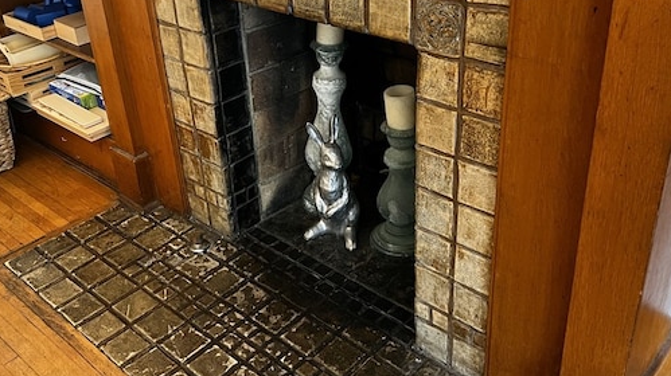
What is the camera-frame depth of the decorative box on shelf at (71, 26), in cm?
222.3
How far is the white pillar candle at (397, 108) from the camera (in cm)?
175.2
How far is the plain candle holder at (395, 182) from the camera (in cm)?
185.4
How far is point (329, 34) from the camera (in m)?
1.782
